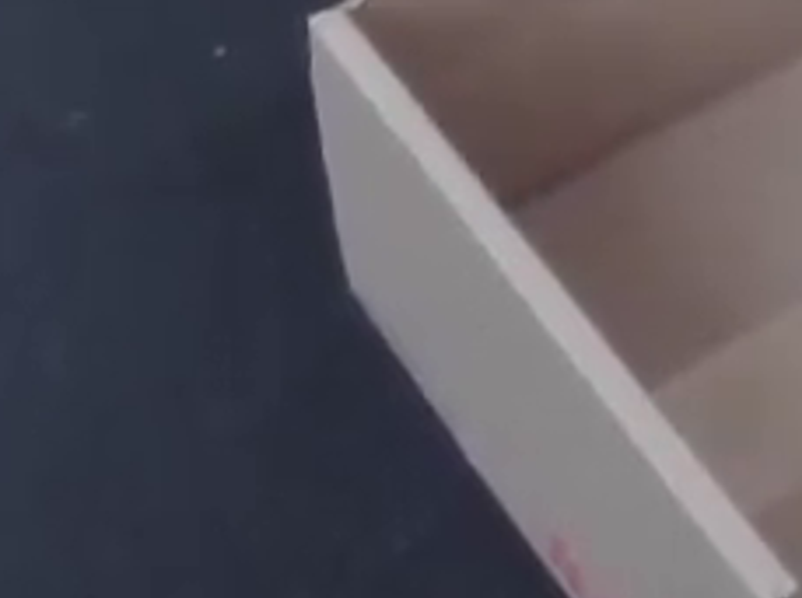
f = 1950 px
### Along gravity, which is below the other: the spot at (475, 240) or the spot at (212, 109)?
the spot at (212, 109)

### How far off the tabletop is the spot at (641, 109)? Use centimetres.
1.5 cm

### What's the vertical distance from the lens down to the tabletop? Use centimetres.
33.8 cm

